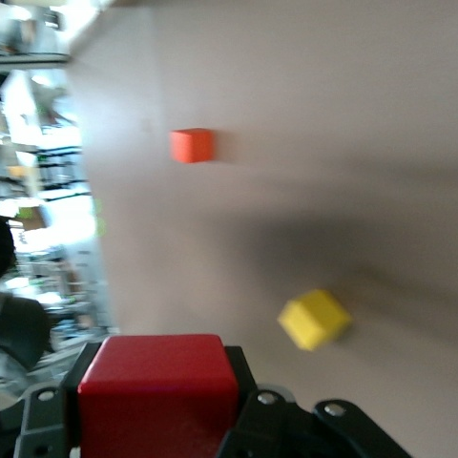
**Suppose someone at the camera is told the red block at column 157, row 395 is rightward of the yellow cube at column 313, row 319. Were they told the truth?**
no

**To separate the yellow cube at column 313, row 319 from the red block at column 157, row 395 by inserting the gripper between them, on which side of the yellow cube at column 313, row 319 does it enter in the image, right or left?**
left

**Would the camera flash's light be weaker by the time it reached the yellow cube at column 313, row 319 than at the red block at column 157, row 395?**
yes

